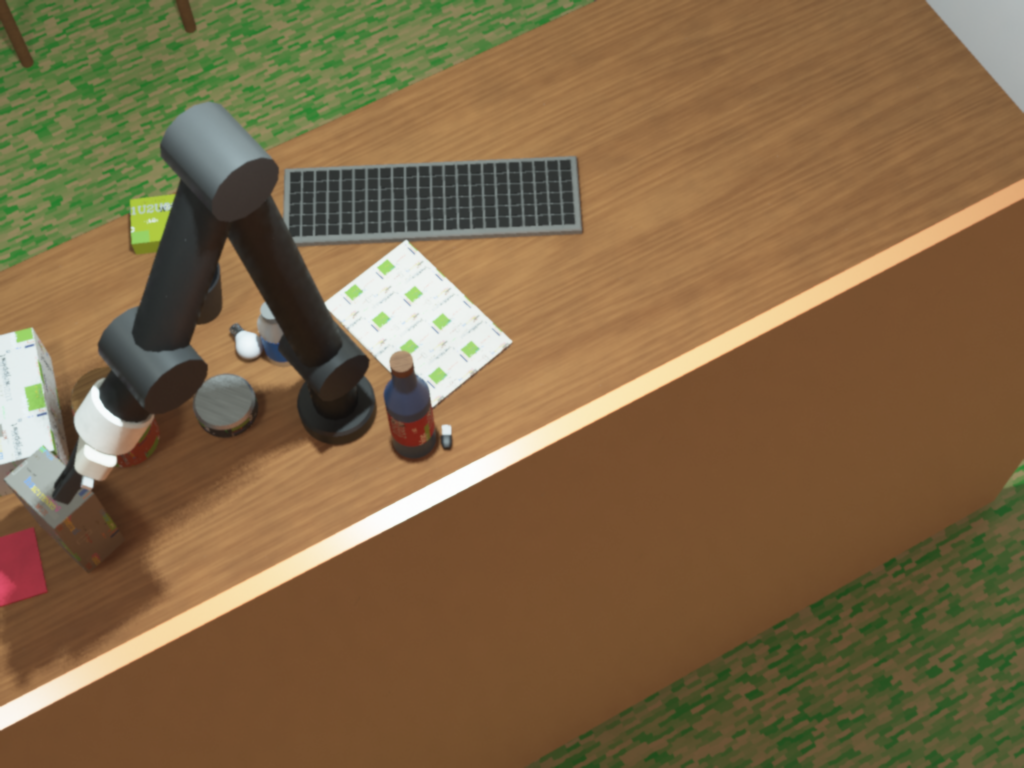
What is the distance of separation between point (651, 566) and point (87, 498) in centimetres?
77.1

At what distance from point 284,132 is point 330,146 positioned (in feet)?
3.879

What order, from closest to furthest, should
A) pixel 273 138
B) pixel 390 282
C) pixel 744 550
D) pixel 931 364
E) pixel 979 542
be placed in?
1. pixel 931 364
2. pixel 390 282
3. pixel 744 550
4. pixel 979 542
5. pixel 273 138

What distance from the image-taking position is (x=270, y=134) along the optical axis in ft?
11.361

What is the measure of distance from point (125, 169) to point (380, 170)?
4.363 ft

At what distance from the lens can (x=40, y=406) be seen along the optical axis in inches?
80.15

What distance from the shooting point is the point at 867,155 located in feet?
7.562

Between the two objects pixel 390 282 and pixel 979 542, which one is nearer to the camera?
pixel 390 282

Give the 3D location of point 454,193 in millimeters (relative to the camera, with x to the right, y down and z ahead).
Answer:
(-84, -279, 2264)

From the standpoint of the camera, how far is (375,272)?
221.5 centimetres

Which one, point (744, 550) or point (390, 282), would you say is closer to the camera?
point (390, 282)

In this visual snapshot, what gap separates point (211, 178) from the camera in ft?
4.868

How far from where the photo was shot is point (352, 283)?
86.90 inches

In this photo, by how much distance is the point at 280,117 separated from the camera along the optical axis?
348.3 cm

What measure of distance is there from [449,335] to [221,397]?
0.326m

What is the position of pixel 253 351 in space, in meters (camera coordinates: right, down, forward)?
(-0.358, -0.045, 2.140)

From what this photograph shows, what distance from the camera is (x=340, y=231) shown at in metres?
2.241
